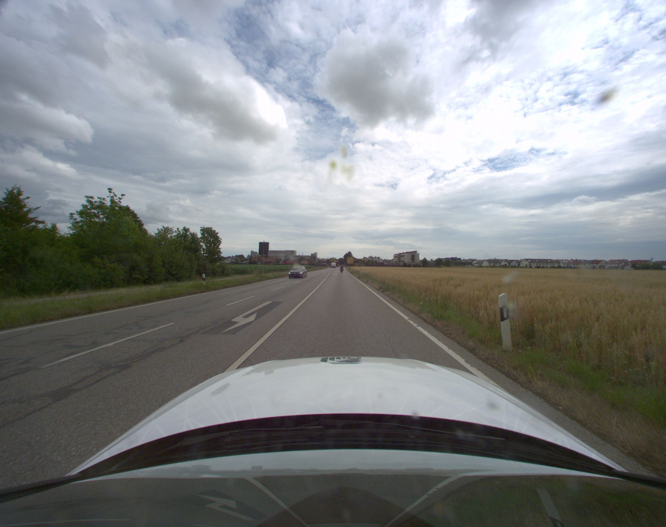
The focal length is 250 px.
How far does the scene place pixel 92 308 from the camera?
8573mm

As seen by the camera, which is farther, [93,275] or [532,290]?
[93,275]

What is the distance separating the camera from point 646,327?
12.2ft

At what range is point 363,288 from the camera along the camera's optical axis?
17.0m

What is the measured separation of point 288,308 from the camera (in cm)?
912

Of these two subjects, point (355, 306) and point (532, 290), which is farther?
point (355, 306)

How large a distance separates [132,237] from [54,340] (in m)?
18.4

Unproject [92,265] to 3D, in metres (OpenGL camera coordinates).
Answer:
(-17.11, -0.27, -17.41)

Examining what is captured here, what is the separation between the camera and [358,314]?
777 cm

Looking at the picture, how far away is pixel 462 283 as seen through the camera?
10.5 m

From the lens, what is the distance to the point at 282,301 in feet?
36.2

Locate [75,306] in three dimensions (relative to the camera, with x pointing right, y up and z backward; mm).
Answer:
(-8718, -1456, -8287)

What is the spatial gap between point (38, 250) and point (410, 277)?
70.9 ft

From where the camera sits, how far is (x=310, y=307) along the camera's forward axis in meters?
9.20

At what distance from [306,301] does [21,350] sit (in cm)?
760

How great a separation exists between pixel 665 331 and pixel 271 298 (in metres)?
11.2

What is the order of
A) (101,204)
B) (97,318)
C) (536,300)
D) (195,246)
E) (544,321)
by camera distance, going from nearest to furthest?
1. (544,321)
2. (536,300)
3. (97,318)
4. (101,204)
5. (195,246)

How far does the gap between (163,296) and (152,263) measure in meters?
11.2

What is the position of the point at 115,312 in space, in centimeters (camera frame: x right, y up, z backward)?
(-766, -172, -859)

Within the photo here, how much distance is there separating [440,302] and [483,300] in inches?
58.1

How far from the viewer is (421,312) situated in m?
7.76

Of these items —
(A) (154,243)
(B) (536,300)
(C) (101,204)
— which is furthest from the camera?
(A) (154,243)

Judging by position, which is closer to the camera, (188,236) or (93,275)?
(93,275)
